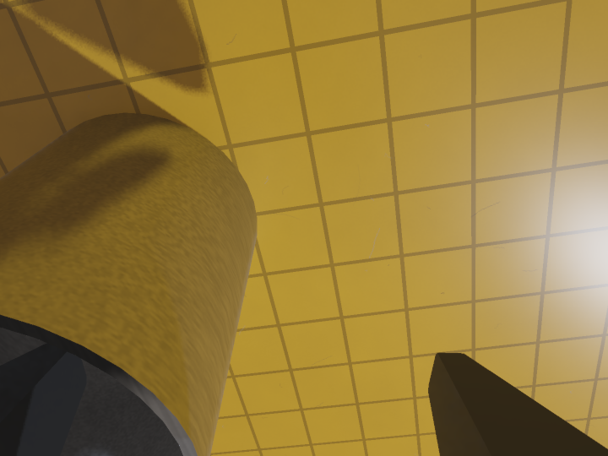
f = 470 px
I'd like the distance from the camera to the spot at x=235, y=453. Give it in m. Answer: ~0.270 metres.
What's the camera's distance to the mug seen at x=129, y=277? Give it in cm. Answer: ~10.0 centimetres.
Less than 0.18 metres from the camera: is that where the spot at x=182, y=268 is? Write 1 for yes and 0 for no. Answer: 1
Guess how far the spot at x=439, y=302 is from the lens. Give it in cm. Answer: ~21.1 centimetres.
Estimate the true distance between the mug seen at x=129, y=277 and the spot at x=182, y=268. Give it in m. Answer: ~0.017 metres.
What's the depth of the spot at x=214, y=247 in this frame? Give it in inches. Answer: ~5.3 inches.
